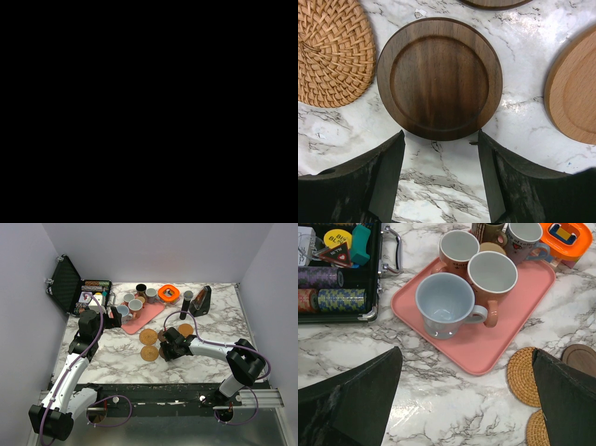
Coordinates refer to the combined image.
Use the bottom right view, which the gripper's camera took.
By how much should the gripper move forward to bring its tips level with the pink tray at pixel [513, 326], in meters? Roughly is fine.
0.20 m
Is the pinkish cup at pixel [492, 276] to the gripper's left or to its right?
right
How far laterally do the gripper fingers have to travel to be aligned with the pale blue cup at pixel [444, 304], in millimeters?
left by 48 mm
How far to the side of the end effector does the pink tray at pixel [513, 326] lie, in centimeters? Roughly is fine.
right by 8 cm
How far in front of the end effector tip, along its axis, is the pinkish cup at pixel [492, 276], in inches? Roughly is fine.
9 in
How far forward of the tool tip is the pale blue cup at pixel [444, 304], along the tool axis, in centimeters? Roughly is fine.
20 cm
